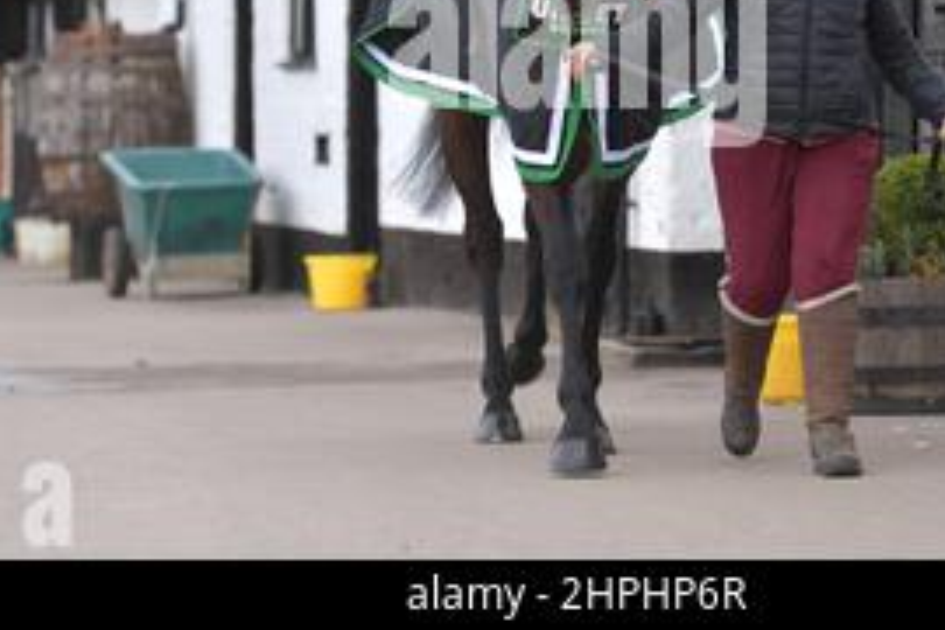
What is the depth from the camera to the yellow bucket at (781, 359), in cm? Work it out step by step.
Edges: (783, 312), (782, 405)
True size across the view ≈ 37.9 cm
Apparent size = √((783 − 782)² + (405 − 312)²) = 93 px
Focal length ≈ 3510 px
Depth = focal length × true size ÷ apparent size = 3510 × 37.9 ÷ 93 = 1430.4 cm
